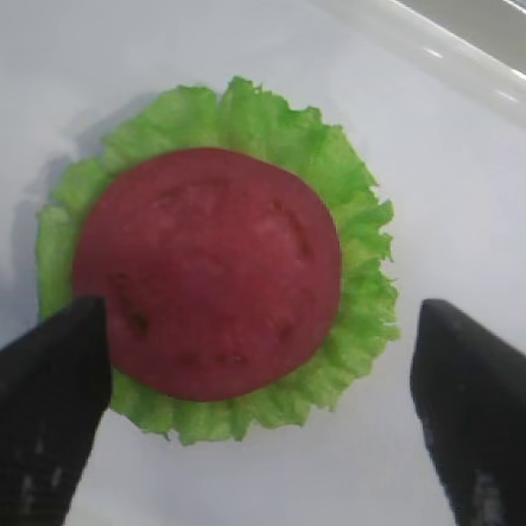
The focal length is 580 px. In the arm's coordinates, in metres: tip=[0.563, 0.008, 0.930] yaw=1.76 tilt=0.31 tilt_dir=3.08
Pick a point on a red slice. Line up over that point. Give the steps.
Red slice: pixel (210, 252)
Going straight down, the gripper lands at: (249, 293)
Gap right in the image: about -0.012 m
Gap up in the image: about 0.012 m
Image right, in the arm's axes = (cos(yaw), sin(yaw)) = (cos(1.76), sin(1.76)) = (-0.188, 0.982)
Image up, in the arm's axes = (-sin(yaw), cos(yaw)) = (-0.982, -0.188)
Move = gap right * image right + gap up * image up = -0.012 * (-0.188, 0.982) + 0.012 * (-0.982, -0.188) = (-0.010, -0.014) m
New position = tip + move = (0.563, 0.008) + (-0.010, -0.014) = (0.553, -0.006) m
Length of the move = sqrt((-0.010)^2 + (-0.014)^2) = 0.017 m
Lined up to begin with (within 0.02 m)? 0.017 < 0.02, so yes
